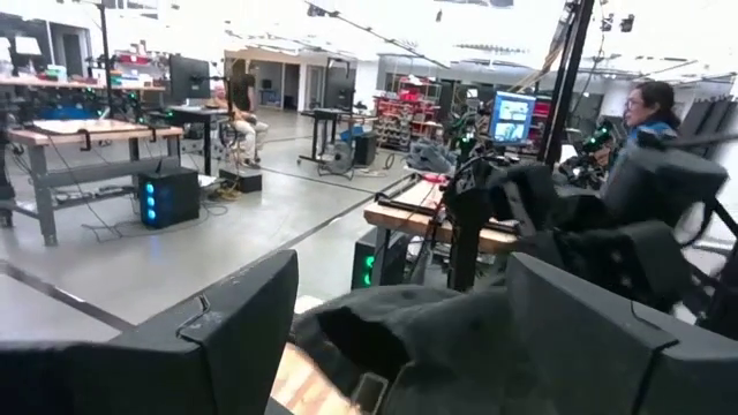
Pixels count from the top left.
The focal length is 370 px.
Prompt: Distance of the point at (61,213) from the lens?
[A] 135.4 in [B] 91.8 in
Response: A

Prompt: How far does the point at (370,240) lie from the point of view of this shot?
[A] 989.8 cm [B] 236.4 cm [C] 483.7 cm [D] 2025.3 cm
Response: B

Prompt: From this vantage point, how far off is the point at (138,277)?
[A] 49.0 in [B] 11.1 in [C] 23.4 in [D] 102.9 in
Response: D

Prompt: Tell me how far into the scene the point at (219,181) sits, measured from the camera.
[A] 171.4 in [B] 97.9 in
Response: A

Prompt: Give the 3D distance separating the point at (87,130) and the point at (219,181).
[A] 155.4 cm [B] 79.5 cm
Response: A

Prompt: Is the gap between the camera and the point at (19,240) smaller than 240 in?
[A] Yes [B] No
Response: A

